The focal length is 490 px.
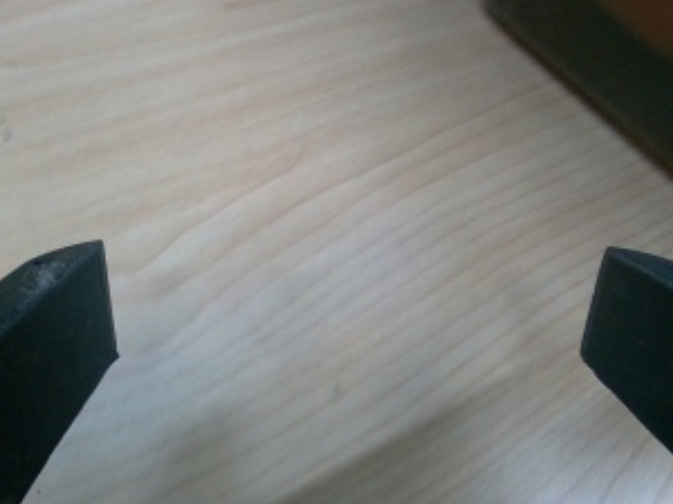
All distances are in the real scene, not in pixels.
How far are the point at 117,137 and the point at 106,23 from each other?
0.07m

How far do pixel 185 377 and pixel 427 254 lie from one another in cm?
7.7

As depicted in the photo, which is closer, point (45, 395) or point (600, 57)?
point (45, 395)

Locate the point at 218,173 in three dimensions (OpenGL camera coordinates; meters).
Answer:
(-0.039, 0.026, -0.158)

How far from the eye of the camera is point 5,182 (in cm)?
15.0

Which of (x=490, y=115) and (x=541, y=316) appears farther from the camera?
(x=490, y=115)

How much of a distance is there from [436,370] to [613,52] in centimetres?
13.0

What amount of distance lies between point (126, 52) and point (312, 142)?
8.7 cm

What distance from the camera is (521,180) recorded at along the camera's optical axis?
0.17m

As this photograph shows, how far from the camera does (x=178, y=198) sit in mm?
152

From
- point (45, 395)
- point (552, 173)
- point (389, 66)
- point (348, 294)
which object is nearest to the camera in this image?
point (45, 395)

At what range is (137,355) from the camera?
0.411ft

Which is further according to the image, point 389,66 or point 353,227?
point 389,66

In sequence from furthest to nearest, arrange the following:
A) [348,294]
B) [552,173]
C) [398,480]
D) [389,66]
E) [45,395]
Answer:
[389,66] → [552,173] → [348,294] → [398,480] → [45,395]

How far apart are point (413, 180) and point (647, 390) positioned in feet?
0.32

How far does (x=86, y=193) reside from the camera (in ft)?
0.49

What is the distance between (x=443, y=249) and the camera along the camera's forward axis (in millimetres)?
149

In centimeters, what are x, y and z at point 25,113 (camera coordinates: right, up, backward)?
(-11.2, 5.0, -16.6)

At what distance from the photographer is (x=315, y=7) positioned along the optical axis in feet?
0.68

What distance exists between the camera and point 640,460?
0.12 meters

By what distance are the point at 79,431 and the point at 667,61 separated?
20.3cm

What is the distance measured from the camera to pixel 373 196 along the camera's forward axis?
157 millimetres

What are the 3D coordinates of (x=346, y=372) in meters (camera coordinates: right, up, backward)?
(0.002, -0.031, -0.127)
